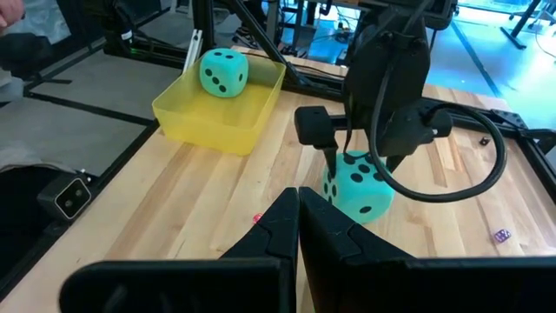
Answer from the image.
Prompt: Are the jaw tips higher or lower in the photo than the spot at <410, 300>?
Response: Higher

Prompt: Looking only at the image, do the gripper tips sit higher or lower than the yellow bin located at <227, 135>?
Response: Lower

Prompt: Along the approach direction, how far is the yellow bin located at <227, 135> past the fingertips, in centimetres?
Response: 35.7 centimetres

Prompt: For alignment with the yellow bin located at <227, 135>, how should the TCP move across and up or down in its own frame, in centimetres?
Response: Left 9.3 centimetres / down 7.8 centimetres

